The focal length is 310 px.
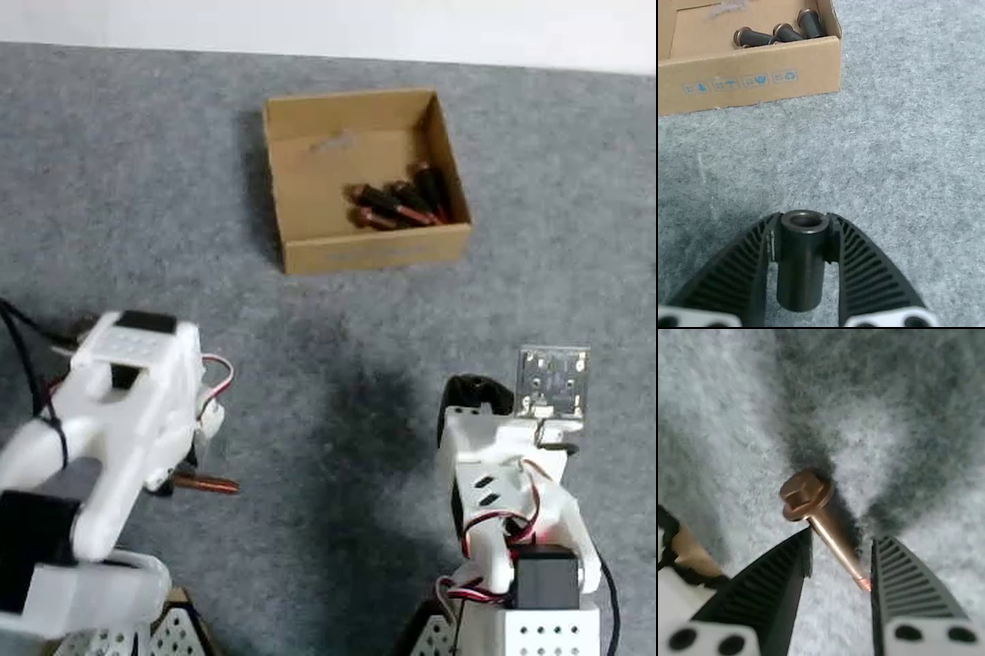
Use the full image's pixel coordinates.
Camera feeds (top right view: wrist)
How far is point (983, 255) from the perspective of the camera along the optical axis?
17.4cm

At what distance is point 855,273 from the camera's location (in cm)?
9.2

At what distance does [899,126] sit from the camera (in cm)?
22.4

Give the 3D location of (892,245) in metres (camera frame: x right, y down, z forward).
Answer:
(0.041, 0.048, 0.179)

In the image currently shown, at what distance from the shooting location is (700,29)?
0.297 metres

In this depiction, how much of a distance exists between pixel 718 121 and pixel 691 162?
0.039m

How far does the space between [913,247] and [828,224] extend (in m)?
0.081

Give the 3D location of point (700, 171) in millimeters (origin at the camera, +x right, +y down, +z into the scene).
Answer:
(-84, 5, 212)

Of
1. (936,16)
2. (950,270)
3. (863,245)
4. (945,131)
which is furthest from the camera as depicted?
(936,16)

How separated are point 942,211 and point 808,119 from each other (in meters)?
0.113

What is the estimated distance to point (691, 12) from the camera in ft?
1.026

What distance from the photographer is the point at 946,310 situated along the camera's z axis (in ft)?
0.527

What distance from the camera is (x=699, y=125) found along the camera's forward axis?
0.769ft

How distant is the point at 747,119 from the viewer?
23.5 centimetres

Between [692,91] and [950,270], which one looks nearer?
[950,270]

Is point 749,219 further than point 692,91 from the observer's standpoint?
No

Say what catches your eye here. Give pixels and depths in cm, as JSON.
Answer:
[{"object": "black sleeve", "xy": [800, 273], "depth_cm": 11.4}]

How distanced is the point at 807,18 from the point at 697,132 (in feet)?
0.446
